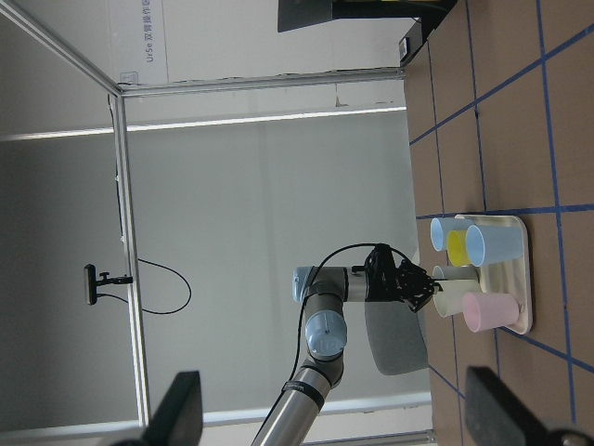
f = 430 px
[request] How far from the spot at column 281, row 181 is the spot at column 455, row 428? [metres] Return JSON.
[reply] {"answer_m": 1.72}
[request] Could you estimate how far the spot at column 332, row 34 is from the camera? [metres] Return JSON.
[reply] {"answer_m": 2.58}
[request] How far apart, point to point, are the spot at column 417, row 338 and the spot at column 89, row 369? [metres] Return JSON.
[reply] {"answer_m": 1.92}
[request] How far apart are the spot at column 332, row 34 and the spot at column 198, row 163 in real space, point to point? [metres] Return JSON.
[reply] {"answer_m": 1.11}
[request] How far back from the lens is the spot at column 281, row 181? [metres] Return JSON.
[reply] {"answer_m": 2.61}
[request] which one closer to camera, the spot at column 455, row 428 or the spot at column 14, row 354? Return JSON.
[reply] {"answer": "spot at column 455, row 428"}
[request] Which is further off, the spot at column 198, row 163 or the spot at column 417, row 338? Return JSON.
[reply] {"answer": "spot at column 198, row 163"}
[request] Distance of the spot at column 89, row 369 from camera < 1 m? Return JSON.
[reply] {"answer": false}
